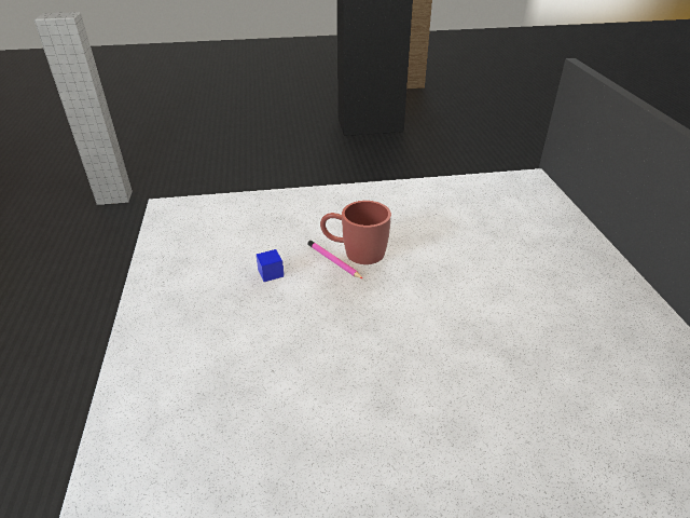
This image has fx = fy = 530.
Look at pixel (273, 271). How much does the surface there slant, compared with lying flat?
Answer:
90°
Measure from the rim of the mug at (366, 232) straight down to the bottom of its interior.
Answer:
7.6 cm
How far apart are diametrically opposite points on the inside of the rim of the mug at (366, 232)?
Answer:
7.4 cm
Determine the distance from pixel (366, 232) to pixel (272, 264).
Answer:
16.3 cm
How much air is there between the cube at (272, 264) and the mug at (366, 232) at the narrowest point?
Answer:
9.1 cm
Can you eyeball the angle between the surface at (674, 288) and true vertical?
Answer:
0°
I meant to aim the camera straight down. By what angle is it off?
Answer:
52°
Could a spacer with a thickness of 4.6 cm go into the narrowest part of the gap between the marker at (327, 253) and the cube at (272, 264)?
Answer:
yes
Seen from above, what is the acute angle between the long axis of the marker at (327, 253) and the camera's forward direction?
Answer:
42°
